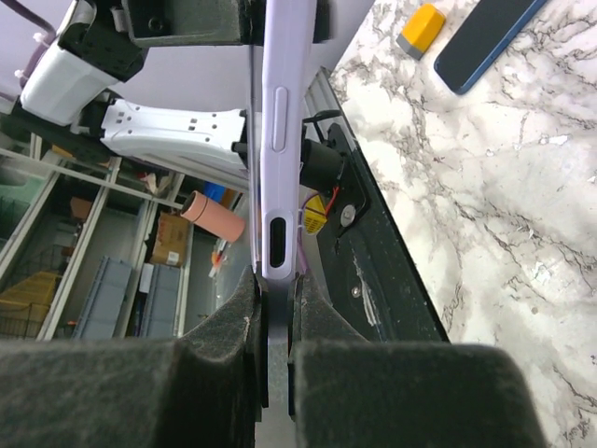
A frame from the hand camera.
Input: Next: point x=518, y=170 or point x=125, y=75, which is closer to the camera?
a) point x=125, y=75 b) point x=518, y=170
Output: b)
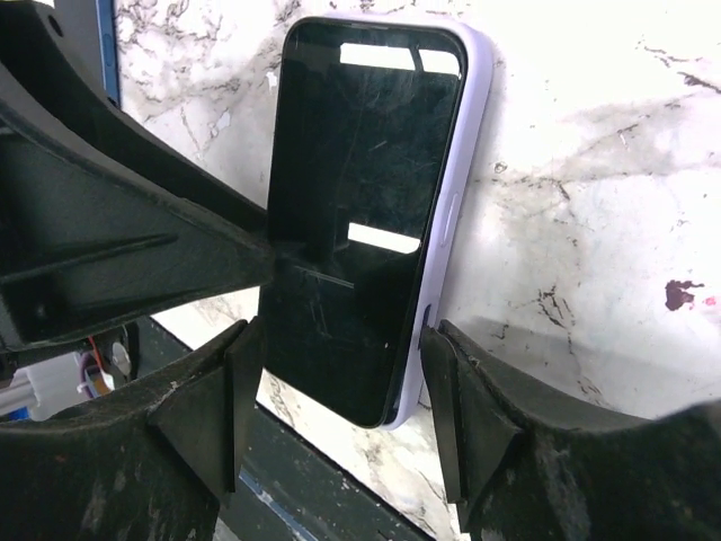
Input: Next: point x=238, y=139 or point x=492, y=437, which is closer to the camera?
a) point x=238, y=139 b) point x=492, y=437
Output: b)
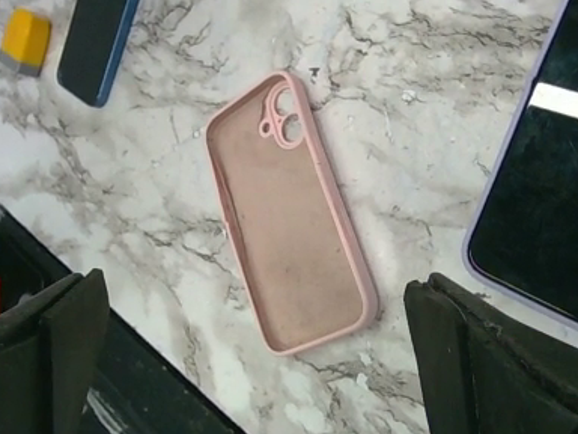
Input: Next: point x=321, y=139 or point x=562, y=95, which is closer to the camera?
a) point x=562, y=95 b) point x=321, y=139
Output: a)
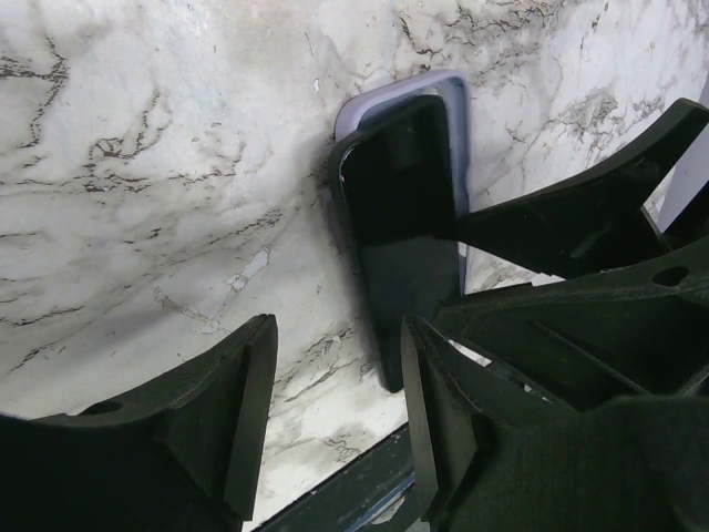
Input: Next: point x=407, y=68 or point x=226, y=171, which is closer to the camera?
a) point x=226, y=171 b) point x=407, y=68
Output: a)
